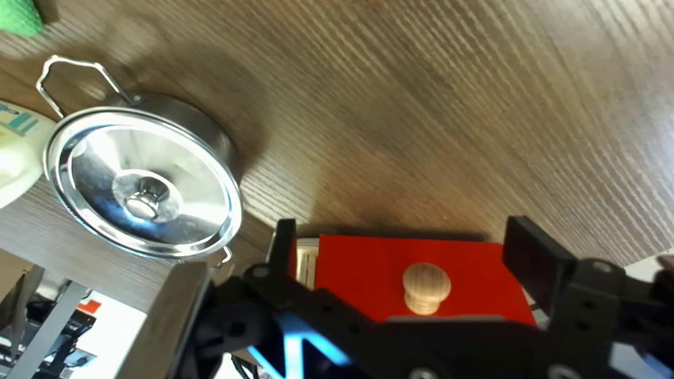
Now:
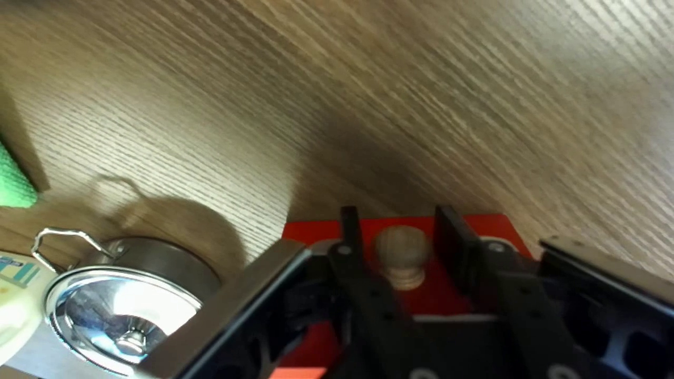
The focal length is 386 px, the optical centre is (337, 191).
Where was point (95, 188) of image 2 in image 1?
[113, 26]
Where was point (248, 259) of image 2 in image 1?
[273, 130]
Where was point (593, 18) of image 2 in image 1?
out of view
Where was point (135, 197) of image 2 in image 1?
[158, 41]
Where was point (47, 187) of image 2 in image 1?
[55, 18]
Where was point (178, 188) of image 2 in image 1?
[207, 33]
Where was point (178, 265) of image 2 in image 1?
[199, 125]
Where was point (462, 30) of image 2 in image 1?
out of view
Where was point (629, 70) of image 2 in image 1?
out of view
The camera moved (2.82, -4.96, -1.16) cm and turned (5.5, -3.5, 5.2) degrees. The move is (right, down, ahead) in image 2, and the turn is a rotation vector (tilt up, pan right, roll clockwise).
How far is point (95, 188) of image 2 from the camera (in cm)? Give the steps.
In image 1: (113, 26)
Lens distortion: small
With the camera's turn undone = (113, 26) rotated by (-5.5, 3.5, -5.2) degrees = (139, 91)
Disparity in y = 91 - 188 = -97 px
Pixels from centre = 91 - 191 = -100 px
Depth = (focal length * move down - pixels from centre * move ahead) / disparity = (386 * (-4.96) - (-100) * (-1.16)) / (-97) = (-1914.56 - 116) / (-97) = -2030.56 / (-97) = 20.9 cm
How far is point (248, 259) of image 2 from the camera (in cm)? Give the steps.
In image 1: (273, 130)
Lens distortion: small
With the camera's turn undone = (273, 130) rotated by (-5.5, 3.5, -5.2) degrees = (294, 173)
Disparity in y = 173 - 259 = -86 px
Pixels from centre = 173 - 191 = -18 px
Depth = (focal length * move down - pixels from centre * move ahead) / disparity = (386 * (-4.96) - (-18) * (-1.16)) / (-86) = (-1914.56 - 20.88) / (-86) = -1935.44 / (-86) = 22.5 cm
